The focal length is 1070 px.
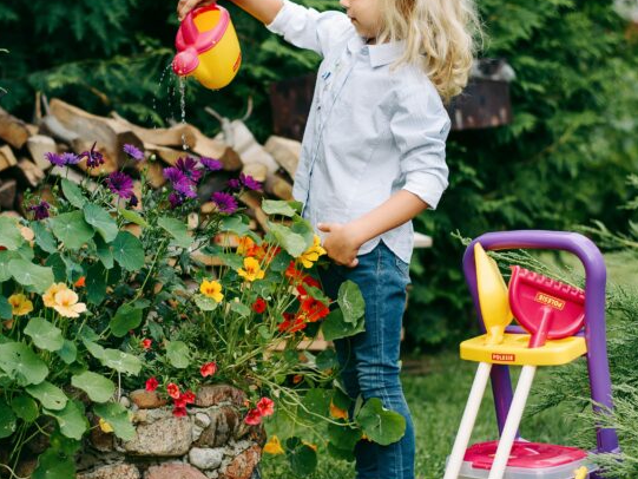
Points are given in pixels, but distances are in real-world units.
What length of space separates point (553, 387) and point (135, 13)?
2594 mm

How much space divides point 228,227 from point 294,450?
2.13ft

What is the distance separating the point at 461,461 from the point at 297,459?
663 mm

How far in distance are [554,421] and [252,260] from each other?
1783 millimetres

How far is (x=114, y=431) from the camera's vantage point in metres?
2.47

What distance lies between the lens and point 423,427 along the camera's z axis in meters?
3.92

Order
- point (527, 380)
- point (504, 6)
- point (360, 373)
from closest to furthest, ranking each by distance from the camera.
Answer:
1. point (527, 380)
2. point (360, 373)
3. point (504, 6)

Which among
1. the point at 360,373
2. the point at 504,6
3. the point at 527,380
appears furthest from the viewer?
the point at 504,6

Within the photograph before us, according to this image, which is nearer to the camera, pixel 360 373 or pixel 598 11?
pixel 360 373

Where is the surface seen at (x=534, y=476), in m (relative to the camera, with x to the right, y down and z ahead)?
(0.45, 0.50, 2.28)

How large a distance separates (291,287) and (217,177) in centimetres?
116

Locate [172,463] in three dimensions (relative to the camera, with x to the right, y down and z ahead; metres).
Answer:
(-0.37, 0.56, 2.65)

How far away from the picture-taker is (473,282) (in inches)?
101

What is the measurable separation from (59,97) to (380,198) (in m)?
2.19

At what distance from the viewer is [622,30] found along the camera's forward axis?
20.0 ft

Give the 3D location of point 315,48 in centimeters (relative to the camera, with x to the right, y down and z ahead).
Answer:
(-1, -54, 305)

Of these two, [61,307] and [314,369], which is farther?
[314,369]

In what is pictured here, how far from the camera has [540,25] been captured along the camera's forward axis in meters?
5.04

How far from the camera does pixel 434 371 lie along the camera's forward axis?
4921mm

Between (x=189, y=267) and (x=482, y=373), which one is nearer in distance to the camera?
(x=482, y=373)

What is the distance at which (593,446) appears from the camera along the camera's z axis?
261 cm

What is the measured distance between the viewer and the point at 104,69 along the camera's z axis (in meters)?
4.39

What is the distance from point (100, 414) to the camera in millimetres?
2467
